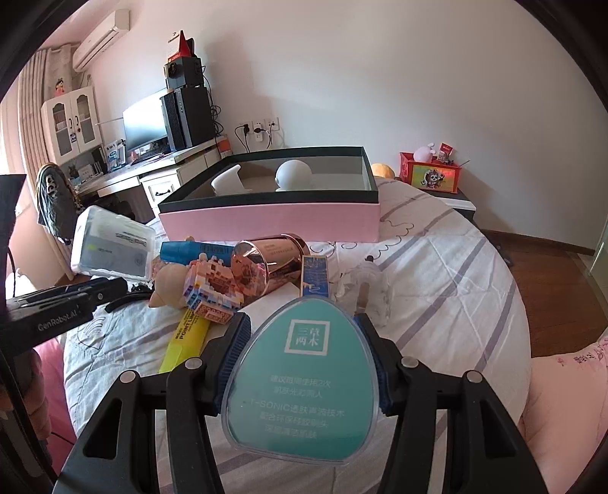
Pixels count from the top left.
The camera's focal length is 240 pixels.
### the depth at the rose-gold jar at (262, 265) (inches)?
about 6.8 in

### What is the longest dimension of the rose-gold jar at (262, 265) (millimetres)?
about 66 mm

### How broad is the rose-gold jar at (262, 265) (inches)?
about 1.6 in

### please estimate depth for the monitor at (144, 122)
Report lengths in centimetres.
about 115.9 cm

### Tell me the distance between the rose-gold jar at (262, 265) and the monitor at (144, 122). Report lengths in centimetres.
about 174.1 cm

